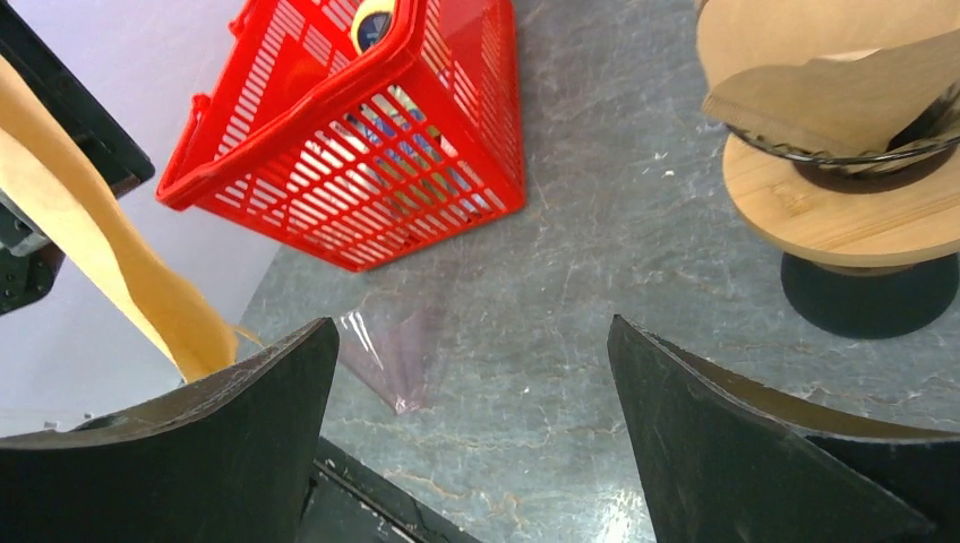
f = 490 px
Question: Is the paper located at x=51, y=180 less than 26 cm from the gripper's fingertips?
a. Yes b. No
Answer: a

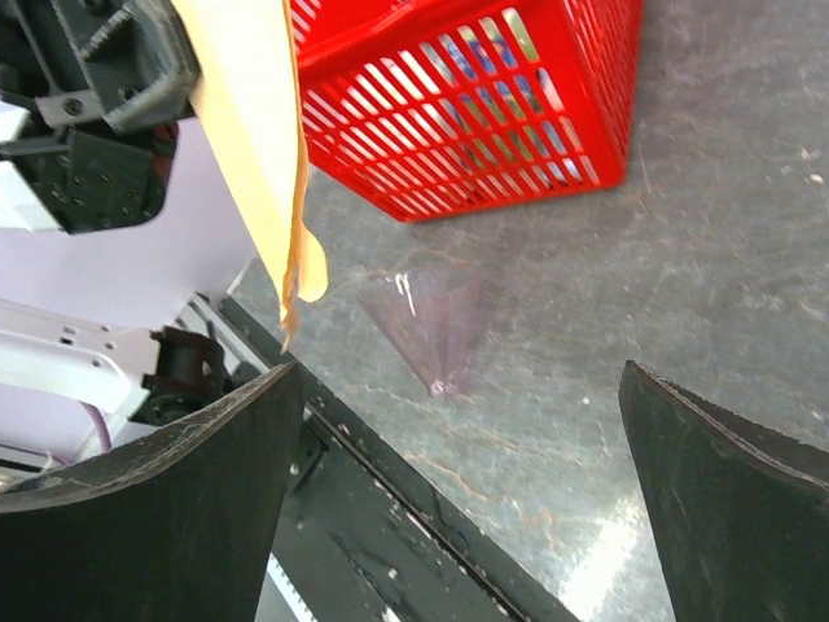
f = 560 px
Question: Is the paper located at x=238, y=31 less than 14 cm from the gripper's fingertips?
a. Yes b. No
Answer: a

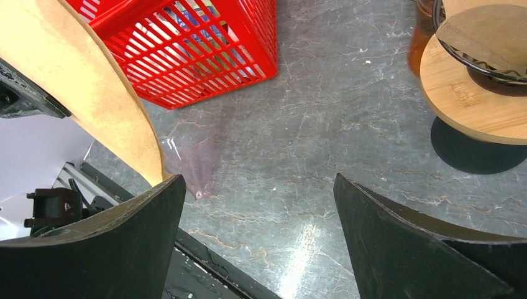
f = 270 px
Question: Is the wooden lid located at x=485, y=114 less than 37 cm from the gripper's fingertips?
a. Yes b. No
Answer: a

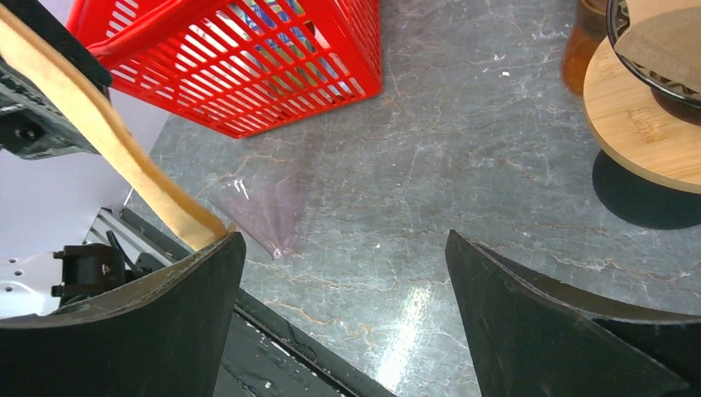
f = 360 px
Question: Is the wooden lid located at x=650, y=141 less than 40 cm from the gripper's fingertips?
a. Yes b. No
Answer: a

